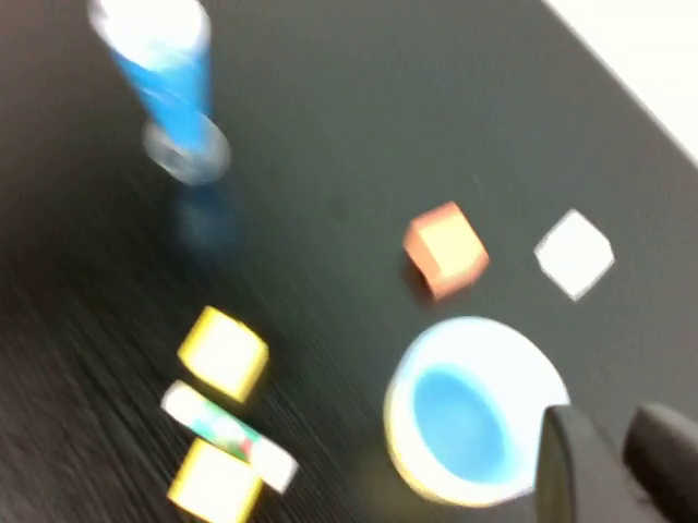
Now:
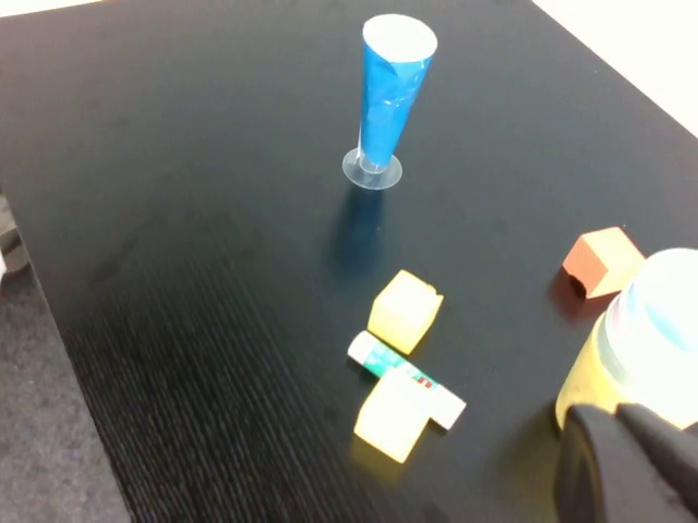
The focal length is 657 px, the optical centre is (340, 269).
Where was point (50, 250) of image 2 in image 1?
out of view
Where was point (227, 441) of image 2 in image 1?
out of view
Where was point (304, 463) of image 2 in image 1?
out of view
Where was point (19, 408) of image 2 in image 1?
out of view
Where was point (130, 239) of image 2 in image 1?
out of view
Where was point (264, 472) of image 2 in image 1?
out of view
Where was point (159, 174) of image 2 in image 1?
out of view
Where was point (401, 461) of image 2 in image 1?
out of view
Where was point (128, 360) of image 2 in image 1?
out of view
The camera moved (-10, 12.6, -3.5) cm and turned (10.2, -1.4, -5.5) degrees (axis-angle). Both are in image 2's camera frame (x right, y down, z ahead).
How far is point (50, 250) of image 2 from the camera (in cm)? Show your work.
Match in image 1: out of view, so can't triangulate
Depth ≈ 45.1 cm
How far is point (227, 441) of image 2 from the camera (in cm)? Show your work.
Match in image 1: out of view, so can't triangulate
Depth ≈ 38.4 cm
